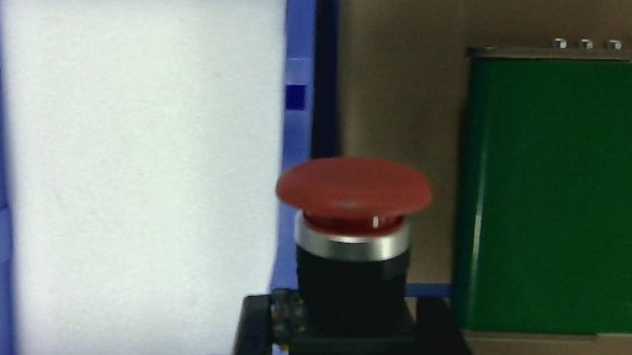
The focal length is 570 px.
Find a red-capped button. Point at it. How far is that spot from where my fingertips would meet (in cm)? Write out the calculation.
Where the fingertips would meet: pixel (351, 329), depth ≈ 16.0 cm
Red-capped button: pixel (357, 192), depth ≈ 12.8 cm
Ahead = object depth - fingertip depth = 12.8 - 16.0 = -3.2 cm
Right of the fingertips ≈ -0.1 cm
Down from the fingertips ≈ -4.2 cm
Distance = √(ahead² + right² + down²) = √((-3.2)² + (-0.1)² + (-4.2)²) = 5.3 cm
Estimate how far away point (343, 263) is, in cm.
12.8
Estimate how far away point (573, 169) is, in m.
0.31
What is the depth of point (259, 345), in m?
0.13
